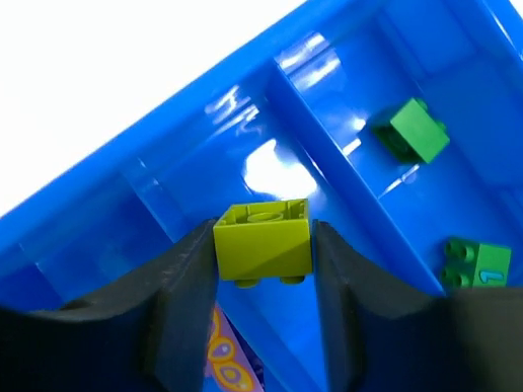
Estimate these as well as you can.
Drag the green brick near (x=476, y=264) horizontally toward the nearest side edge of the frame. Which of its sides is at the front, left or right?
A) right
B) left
A)
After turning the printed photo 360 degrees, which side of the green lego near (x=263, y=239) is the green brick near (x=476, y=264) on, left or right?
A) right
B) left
A)
